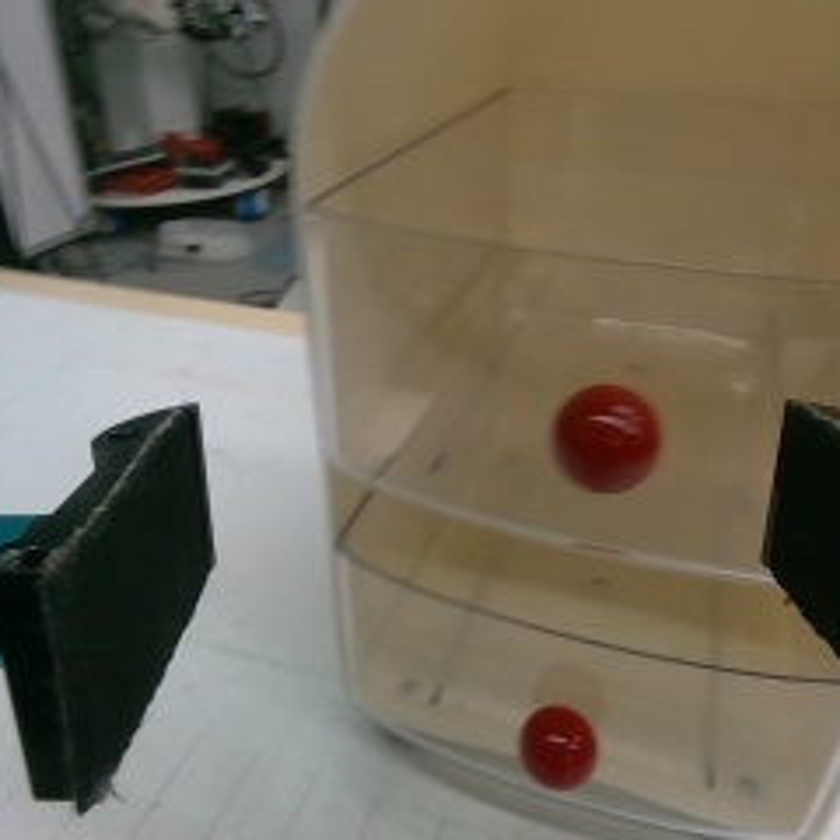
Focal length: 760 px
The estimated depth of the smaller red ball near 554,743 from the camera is 16.1 centimetres.
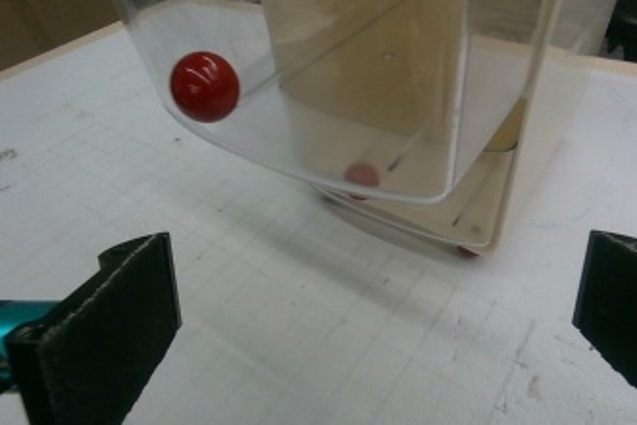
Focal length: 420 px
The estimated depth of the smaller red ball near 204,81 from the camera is 10.1 centimetres.
